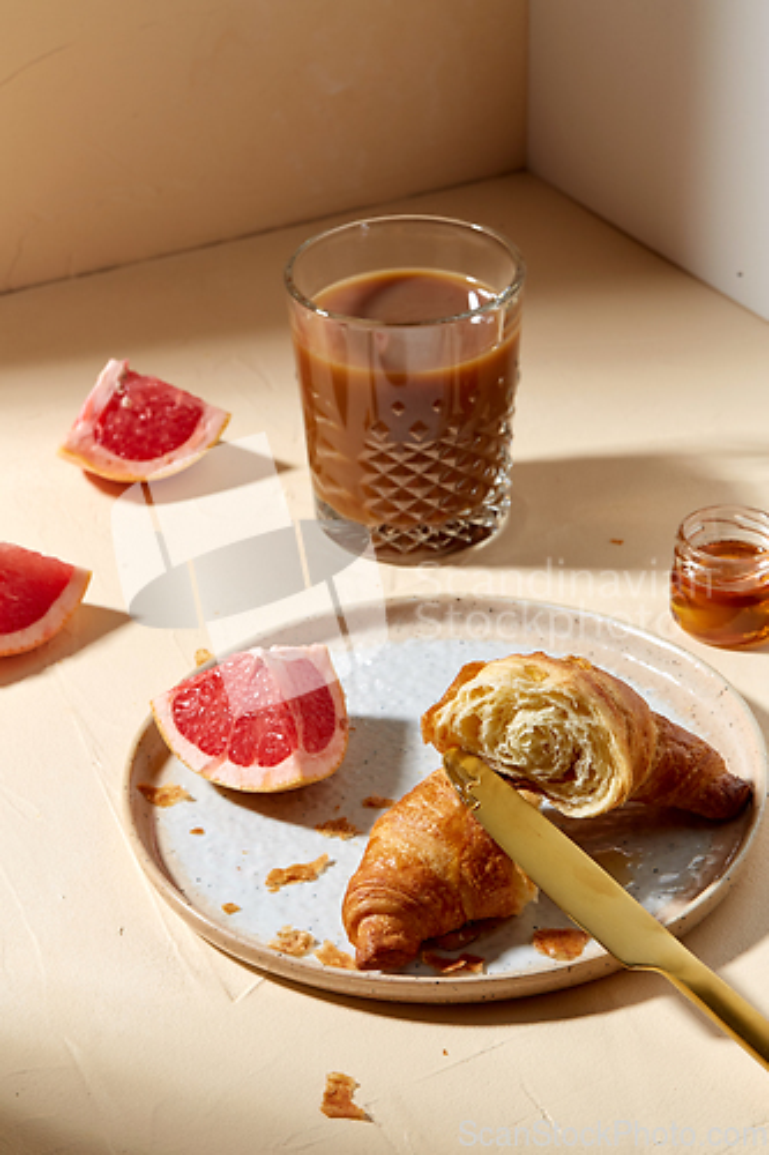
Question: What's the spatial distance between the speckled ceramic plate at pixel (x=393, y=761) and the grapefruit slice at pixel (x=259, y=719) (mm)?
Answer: Approximately 47 mm

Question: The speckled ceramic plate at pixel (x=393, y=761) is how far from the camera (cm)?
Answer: Approximately 60.9 cm

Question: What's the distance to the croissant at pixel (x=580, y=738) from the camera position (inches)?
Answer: Approximately 21.6 in

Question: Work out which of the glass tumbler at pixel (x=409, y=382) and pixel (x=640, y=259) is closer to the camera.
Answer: The glass tumbler at pixel (x=409, y=382)

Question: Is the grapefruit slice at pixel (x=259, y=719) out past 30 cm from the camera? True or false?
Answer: True

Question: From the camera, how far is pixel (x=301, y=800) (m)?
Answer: Approximately 0.598 m

